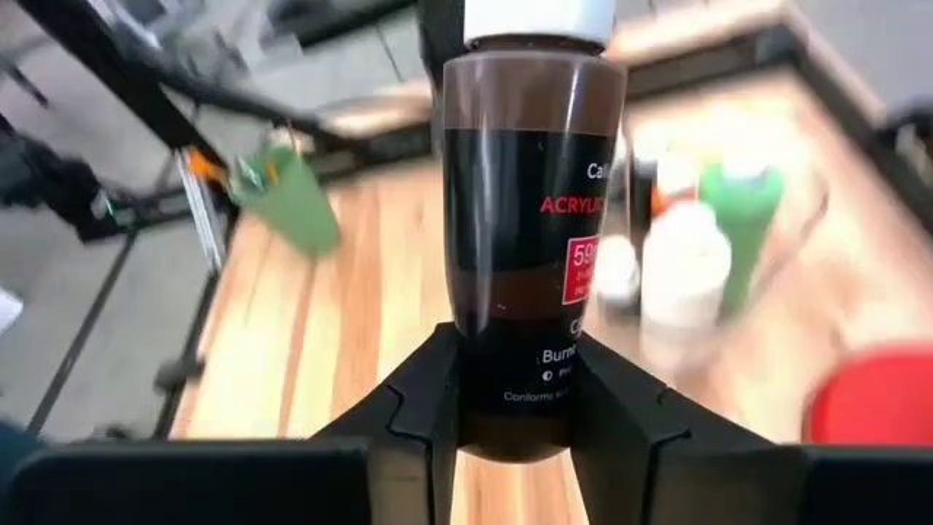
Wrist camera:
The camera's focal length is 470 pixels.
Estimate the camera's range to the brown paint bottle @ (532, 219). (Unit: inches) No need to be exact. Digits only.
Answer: 3
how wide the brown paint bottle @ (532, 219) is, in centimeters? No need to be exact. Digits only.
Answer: 3
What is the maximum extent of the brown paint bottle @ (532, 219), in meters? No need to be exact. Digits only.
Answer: 0.08
